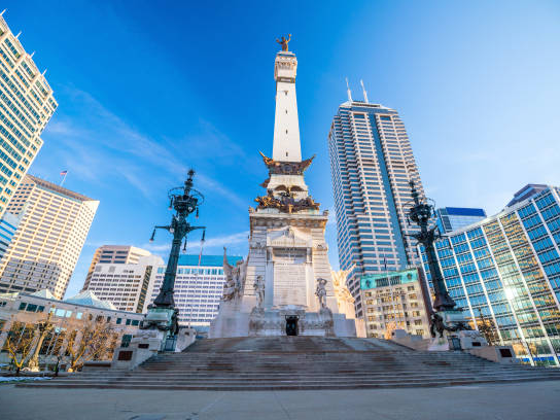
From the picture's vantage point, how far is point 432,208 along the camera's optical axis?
58.3 ft

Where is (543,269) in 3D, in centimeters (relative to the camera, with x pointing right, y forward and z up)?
(5011, 5090, -1124)

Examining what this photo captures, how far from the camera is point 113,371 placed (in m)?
11.4

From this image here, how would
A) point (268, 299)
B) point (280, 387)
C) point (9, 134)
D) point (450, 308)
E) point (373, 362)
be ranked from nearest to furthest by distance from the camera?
1. point (280, 387)
2. point (373, 362)
3. point (450, 308)
4. point (268, 299)
5. point (9, 134)

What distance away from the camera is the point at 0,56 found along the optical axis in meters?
67.2

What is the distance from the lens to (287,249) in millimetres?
26225

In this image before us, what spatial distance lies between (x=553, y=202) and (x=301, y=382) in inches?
2675

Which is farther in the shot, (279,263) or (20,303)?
(20,303)

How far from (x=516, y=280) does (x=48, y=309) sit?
89051 millimetres

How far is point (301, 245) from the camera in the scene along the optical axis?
2626 centimetres

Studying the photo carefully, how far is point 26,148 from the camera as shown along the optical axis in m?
75.2

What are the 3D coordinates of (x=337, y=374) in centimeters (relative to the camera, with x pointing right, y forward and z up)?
(210, 1006, -597)

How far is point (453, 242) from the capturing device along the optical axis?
65.7 meters

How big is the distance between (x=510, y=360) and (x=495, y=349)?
675 millimetres

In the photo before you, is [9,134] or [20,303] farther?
[9,134]

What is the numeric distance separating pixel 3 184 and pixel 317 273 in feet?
267

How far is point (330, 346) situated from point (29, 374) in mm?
17504

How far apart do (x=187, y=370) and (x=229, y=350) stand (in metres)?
4.40

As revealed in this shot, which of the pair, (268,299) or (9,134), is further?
(9,134)

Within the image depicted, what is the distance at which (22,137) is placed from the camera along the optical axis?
7352 centimetres

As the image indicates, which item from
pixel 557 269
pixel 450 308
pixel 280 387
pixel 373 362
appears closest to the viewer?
pixel 280 387

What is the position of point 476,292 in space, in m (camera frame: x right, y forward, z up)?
(42.97, 59.13, -18.08)

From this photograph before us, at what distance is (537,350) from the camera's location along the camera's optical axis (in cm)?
4900
